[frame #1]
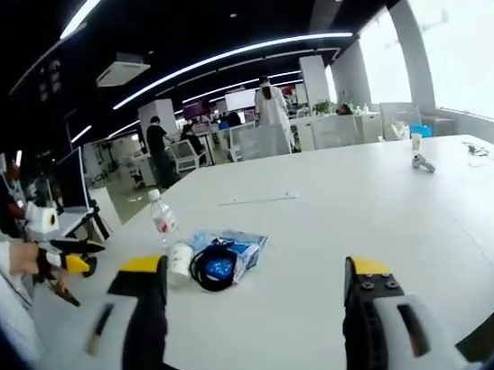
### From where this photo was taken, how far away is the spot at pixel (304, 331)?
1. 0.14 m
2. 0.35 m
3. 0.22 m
3

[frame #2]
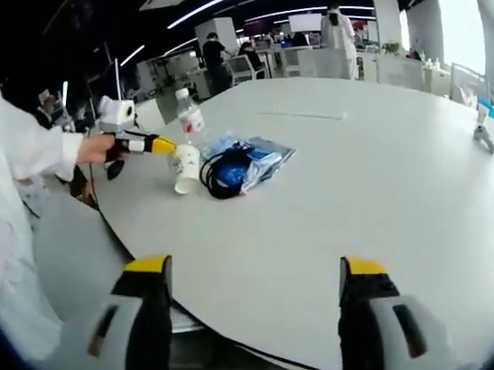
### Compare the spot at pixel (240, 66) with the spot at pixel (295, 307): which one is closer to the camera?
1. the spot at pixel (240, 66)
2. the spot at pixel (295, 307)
2

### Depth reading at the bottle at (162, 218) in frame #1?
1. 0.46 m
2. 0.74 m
1

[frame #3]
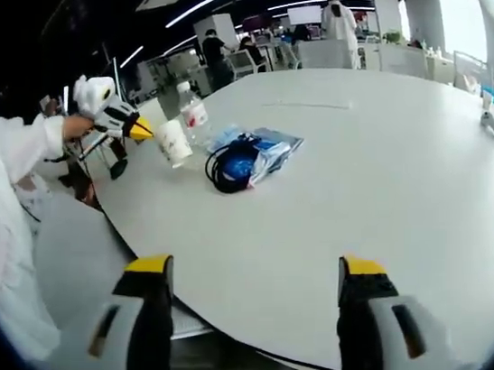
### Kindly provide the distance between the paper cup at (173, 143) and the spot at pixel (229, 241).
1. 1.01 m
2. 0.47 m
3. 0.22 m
3

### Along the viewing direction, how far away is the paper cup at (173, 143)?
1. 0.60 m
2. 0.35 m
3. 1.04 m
2

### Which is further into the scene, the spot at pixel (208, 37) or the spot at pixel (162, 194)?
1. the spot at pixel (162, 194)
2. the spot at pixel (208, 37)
2

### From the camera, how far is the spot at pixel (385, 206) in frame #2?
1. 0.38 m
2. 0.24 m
2

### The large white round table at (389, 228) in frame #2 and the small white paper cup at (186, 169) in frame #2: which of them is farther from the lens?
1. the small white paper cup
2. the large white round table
1

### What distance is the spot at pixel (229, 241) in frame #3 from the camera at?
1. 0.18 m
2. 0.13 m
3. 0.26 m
3

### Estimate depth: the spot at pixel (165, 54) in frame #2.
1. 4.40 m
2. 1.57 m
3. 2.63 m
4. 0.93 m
1

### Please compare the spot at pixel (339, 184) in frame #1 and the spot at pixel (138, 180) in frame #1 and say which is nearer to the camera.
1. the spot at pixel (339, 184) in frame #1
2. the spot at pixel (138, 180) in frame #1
1

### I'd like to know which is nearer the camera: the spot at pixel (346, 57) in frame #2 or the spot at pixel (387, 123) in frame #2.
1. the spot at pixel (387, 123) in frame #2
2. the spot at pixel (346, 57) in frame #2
1

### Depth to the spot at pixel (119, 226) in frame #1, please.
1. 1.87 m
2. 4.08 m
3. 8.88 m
1

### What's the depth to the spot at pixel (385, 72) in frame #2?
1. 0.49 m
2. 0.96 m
2

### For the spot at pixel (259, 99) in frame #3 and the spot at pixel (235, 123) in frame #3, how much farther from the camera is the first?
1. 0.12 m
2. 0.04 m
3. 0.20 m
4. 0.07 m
1

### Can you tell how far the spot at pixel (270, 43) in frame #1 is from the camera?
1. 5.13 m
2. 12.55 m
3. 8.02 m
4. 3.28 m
4

